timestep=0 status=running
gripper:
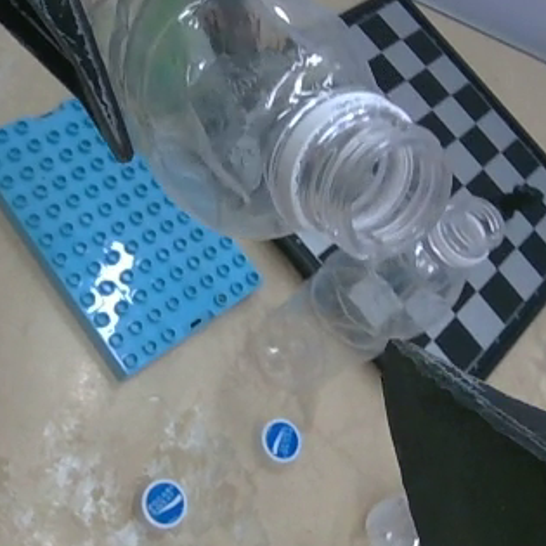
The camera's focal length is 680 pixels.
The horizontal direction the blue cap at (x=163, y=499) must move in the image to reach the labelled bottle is right.
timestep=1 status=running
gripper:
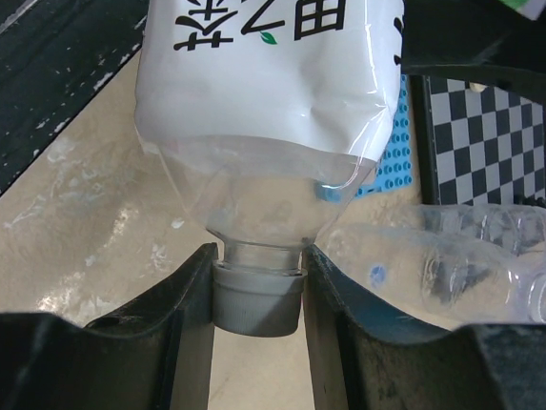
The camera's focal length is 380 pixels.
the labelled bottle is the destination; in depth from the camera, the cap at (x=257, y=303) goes farther
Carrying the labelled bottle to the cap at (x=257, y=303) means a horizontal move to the left in the frame.
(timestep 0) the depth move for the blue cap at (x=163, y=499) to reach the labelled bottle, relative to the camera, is closer
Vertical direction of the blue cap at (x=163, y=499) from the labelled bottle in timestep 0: down
